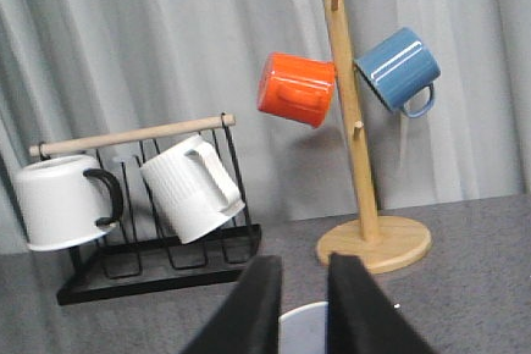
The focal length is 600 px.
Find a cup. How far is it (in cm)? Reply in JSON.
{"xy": [398, 67], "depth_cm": 62.4}
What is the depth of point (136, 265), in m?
0.770
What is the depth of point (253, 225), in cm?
82.2
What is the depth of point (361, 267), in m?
0.107
